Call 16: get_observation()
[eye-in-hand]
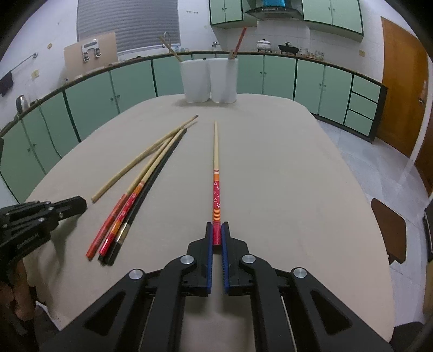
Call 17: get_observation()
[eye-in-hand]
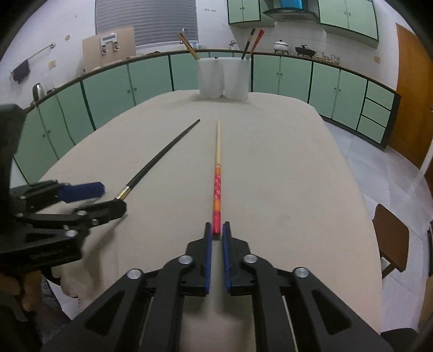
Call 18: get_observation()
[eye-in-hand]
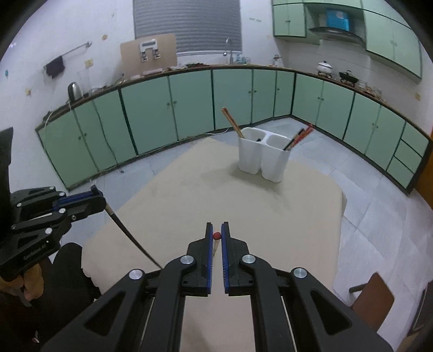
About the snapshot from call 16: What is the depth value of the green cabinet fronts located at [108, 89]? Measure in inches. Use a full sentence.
Seen from the camera, the green cabinet fronts located at [108, 89] lies at a depth of 40.7 inches.
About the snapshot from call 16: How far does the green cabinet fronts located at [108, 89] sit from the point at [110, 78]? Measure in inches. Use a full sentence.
A string stretched from the point at [110, 78] to the green cabinet fronts located at [108, 89] would measure 4.3 inches.
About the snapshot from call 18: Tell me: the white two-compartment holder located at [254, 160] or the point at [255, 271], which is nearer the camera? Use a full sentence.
Between the point at [255, 271] and the white two-compartment holder located at [254, 160], the nearer to the camera turns out to be the point at [255, 271].
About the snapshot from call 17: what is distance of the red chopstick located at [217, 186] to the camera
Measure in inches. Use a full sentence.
The red chopstick located at [217, 186] sits 6.5 inches from the camera.
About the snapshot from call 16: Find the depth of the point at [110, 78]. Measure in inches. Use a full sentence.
The estimated depth of the point at [110, 78] from the camera is 39.1 inches.
